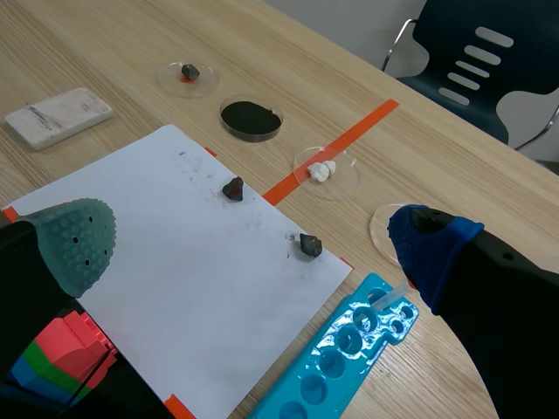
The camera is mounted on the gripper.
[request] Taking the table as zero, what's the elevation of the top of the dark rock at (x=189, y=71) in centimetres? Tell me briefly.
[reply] It reaches 1.8cm.
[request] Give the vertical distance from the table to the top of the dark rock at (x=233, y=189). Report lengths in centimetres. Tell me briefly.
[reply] Its top is 1.8cm up.
